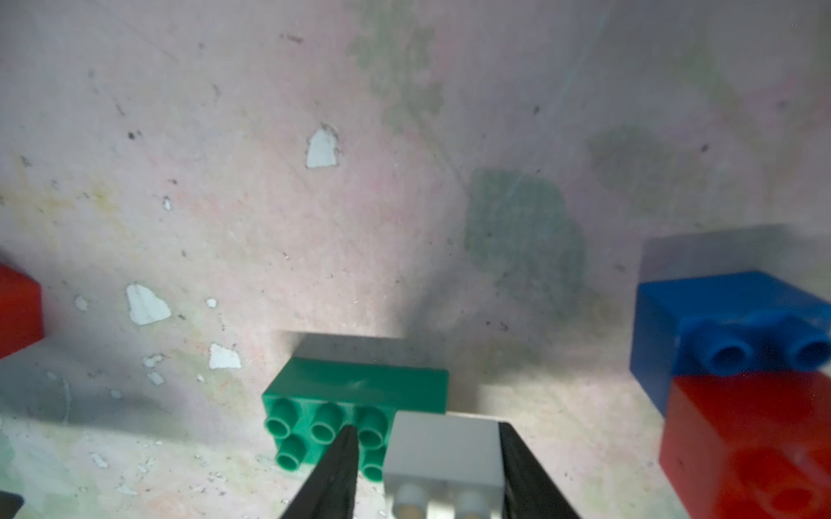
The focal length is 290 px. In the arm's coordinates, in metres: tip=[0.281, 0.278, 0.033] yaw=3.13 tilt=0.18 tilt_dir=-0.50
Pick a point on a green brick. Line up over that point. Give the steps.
Green brick: pixel (321, 395)
Going straight down, the gripper lands at: (421, 418)
Offset right in the picture ~ -0.036 m
Offset up in the picture ~ 0.004 m
Picture right, in the arm's axes = (cos(yaw), sin(yaw)) = (cos(3.13), sin(3.13)) = (-1.000, 0.012)
Picture up, in the arm's axes = (-sin(yaw), cos(yaw)) = (-0.012, -1.000)
Move = offset right * picture right + offset up * picture up = -0.036 * (-1.000, 0.012) + 0.004 * (-0.012, -1.000) = (0.036, -0.004) m
New position = tip + move = (0.281, 0.278) + (0.036, -0.004) = (0.317, 0.274) m
Length of the move = sqrt(0.036**2 + (-0.004)**2) = 0.036 m
Already lined up (within 0.02 m)? 0.036 >= 0.02, so no
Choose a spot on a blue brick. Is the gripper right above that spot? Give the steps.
Blue brick: pixel (728, 325)
Going straight down, the gripper lands at: (421, 418)
Offset right in the picture ~ 0.073 m
Offset up in the picture ~ 0.045 m
Picture right, in the arm's axes = (cos(yaw), sin(yaw)) = (cos(3.13), sin(3.13)) = (-1.000, 0.012)
Picture up, in the arm's axes = (-sin(yaw), cos(yaw)) = (-0.012, -1.000)
Move = offset right * picture right + offset up * picture up = 0.073 * (-1.000, 0.012) + 0.045 * (-0.012, -1.000) = (-0.074, -0.044) m
New position = tip + move = (0.281, 0.278) + (-0.074, -0.044) = (0.207, 0.234) m
Length of the move = sqrt((-0.074)**2 + (-0.044)**2) = 0.086 m
Lined up (within 0.02 m)? 0.086 >= 0.02, so no
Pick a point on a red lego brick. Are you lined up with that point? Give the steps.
Red lego brick: pixel (745, 444)
Going straight down, the gripper lands at: (421, 418)
Offset right in the picture ~ 0.071 m
Offset up in the picture ~ 0.029 m, after correcting for the viewing angle (in raw pixels, the point is below the landing spot)
Picture right, in the arm's axes = (cos(yaw), sin(yaw)) = (cos(3.13), sin(3.13)) = (-1.000, 0.012)
Picture up, in the arm's axes = (-sin(yaw), cos(yaw)) = (-0.012, -1.000)
Move = offset right * picture right + offset up * picture up = 0.071 * (-1.000, 0.012) + 0.029 * (-0.012, -1.000) = (-0.071, -0.028) m
New position = tip + move = (0.281, 0.278) + (-0.071, -0.028) = (0.210, 0.250) m
Length of the move = sqrt((-0.071)**2 + (-0.028)**2) = 0.076 m
Lined up (within 0.02 m)? 0.076 >= 0.02, so no
